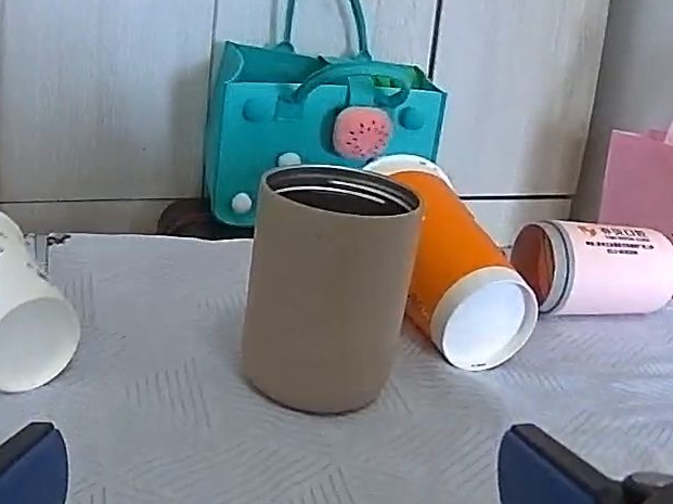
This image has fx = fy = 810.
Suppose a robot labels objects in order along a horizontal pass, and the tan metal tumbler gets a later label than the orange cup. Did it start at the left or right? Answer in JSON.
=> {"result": "right"}
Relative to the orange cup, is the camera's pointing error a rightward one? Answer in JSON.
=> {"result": "no"}
